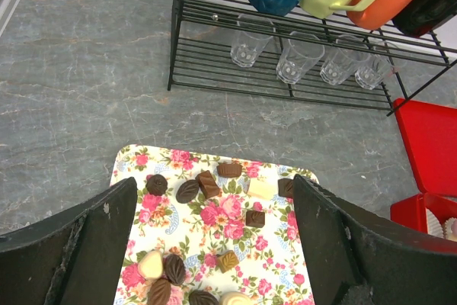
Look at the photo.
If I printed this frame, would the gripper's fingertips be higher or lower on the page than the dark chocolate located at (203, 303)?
higher
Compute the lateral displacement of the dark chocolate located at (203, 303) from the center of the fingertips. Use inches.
left 0.6 inches
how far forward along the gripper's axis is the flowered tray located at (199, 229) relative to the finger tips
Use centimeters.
about 8.3 centimeters
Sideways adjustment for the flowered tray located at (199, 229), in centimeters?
left 2.2 centimeters
